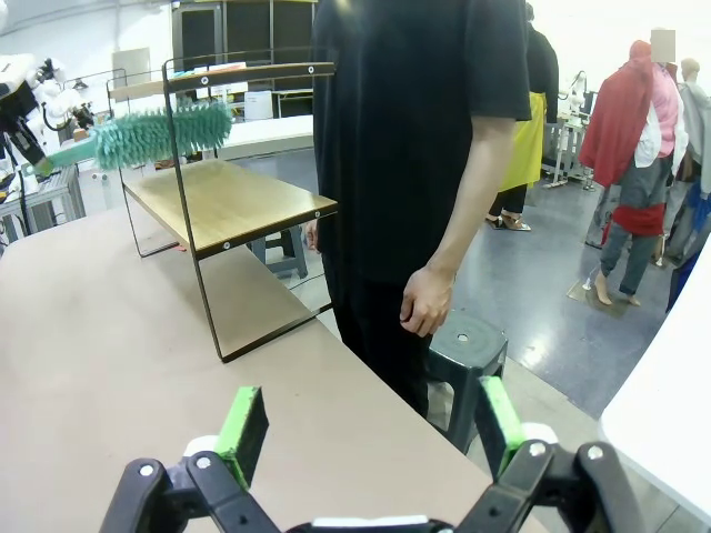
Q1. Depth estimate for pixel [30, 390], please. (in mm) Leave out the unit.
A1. 409

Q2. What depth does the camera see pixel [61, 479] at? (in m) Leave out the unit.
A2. 0.308

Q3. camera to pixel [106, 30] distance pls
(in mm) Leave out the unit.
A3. 4660

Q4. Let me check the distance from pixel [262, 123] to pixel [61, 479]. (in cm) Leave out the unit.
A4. 225.2

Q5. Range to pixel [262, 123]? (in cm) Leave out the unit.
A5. 224.0

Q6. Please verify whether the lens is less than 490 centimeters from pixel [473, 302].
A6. Yes

